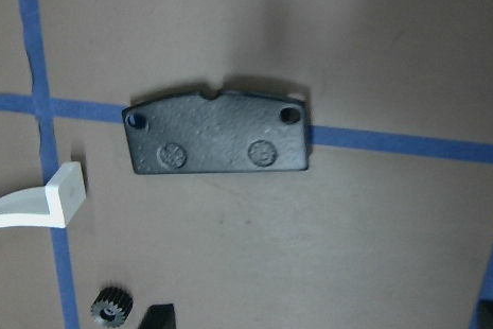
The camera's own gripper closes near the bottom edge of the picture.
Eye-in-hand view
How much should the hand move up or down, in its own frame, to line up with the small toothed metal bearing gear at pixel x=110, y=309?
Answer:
down: 5.6 cm
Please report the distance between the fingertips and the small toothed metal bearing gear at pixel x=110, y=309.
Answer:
17.4 cm
